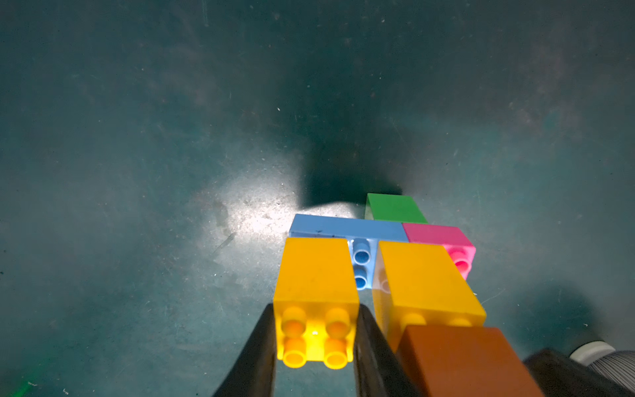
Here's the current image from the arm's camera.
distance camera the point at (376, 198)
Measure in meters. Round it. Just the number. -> 0.15
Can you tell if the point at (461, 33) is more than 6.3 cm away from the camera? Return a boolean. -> True
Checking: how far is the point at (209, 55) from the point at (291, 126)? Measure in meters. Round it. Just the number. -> 0.06
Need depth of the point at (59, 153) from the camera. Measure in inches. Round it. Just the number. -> 5
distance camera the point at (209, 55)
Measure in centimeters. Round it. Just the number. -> 12
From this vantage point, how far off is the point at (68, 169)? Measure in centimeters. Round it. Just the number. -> 14
